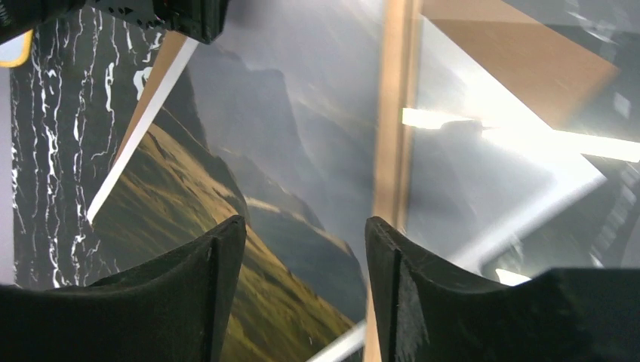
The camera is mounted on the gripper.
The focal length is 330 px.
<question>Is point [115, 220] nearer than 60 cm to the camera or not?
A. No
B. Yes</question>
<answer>B</answer>
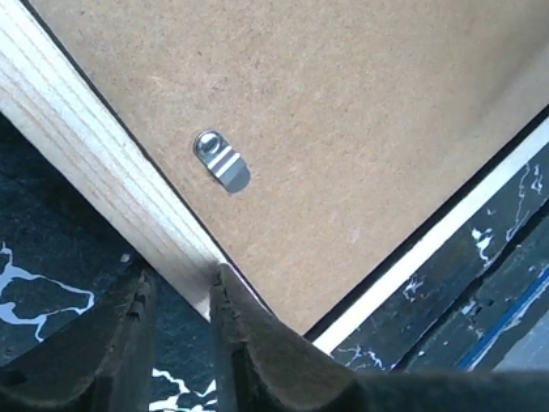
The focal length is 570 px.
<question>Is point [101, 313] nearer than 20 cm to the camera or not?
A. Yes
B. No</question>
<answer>A</answer>
